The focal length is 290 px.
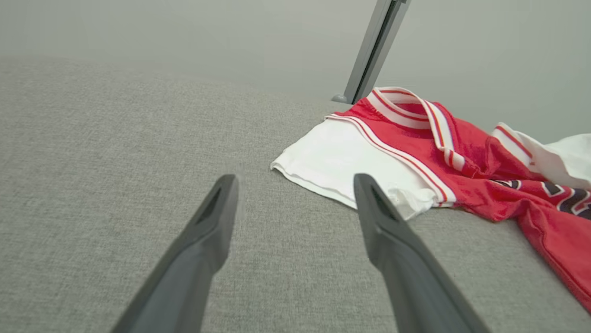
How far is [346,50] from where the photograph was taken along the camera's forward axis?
64.6cm

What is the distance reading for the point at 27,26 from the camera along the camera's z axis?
0.57 meters

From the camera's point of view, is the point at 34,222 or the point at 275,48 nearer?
the point at 34,222

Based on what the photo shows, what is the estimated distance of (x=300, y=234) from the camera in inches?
7.42

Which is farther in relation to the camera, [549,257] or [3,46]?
[3,46]

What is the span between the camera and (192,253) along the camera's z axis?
0.07 metres

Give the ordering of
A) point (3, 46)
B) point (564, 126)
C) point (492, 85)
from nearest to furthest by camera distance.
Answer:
point (3, 46), point (492, 85), point (564, 126)

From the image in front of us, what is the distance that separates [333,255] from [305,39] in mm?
556

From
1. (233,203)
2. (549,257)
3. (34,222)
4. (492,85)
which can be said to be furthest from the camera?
(492,85)

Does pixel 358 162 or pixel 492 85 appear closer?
pixel 358 162

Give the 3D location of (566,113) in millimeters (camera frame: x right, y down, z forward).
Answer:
(775, -152, 780)

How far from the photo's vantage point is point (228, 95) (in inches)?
12.92

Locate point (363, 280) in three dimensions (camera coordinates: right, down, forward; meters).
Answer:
(0.041, 0.069, 0.174)

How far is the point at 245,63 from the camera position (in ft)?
2.14

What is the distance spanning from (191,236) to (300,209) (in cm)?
13.2

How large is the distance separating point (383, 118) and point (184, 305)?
1.033 feet

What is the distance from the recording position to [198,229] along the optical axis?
80 millimetres

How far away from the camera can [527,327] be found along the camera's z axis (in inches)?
6.92

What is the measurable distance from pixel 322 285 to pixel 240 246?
53 millimetres

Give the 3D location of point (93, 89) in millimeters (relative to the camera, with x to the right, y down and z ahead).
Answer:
(-197, -74, 281)

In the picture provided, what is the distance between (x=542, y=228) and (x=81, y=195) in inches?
13.17

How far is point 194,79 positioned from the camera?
34.5 centimetres

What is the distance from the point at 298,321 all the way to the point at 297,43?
0.59 m
